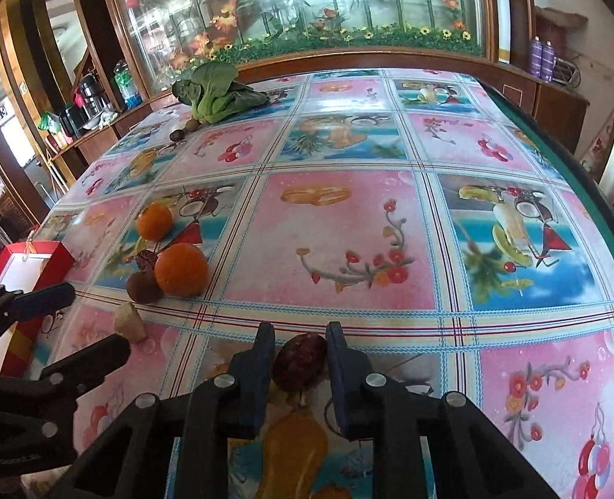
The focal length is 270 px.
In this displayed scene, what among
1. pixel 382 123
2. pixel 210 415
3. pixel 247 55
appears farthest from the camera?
pixel 247 55

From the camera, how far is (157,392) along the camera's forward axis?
0.368ft

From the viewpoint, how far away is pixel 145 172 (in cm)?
30.3

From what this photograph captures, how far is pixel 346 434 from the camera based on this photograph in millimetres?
63

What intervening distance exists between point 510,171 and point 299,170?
0.657ft

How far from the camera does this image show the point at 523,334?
0.331 feet

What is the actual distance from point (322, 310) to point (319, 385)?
0.04 metres

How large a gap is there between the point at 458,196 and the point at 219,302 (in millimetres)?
181

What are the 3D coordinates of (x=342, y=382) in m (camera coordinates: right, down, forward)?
(0.012, 0.043, 0.078)

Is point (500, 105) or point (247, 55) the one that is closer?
point (500, 105)

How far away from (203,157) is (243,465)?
302mm

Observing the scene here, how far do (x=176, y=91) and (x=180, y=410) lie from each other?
0.45 m

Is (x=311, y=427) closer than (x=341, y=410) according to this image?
No

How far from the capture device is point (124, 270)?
18.1 cm

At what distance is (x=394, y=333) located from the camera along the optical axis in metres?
0.12

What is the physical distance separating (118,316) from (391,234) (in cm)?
17.4

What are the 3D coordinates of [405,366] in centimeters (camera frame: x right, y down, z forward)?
(4.5, 5.3, 10.7)

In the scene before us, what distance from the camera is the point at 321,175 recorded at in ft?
0.70

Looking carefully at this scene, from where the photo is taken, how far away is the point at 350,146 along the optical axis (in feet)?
0.79

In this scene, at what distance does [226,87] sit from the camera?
0.32 metres

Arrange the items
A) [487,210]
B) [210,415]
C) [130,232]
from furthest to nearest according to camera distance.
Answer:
[130,232] > [487,210] > [210,415]

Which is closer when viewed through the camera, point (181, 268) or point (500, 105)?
point (181, 268)

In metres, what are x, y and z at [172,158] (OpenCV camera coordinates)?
(-0.177, -0.123, 0.308)
